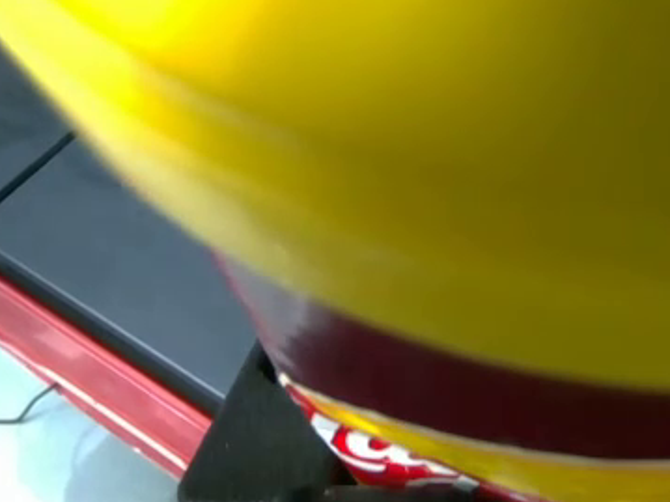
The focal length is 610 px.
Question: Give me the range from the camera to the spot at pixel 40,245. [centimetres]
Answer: approximately 31.6 cm

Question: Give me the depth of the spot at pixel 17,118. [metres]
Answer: approximately 0.366 m

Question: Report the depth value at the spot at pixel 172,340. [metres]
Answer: approximately 0.283 m

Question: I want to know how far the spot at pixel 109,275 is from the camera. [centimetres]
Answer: approximately 30.4 cm

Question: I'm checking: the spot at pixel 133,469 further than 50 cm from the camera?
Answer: yes

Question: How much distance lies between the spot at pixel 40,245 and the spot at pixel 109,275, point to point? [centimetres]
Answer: approximately 4.1 cm

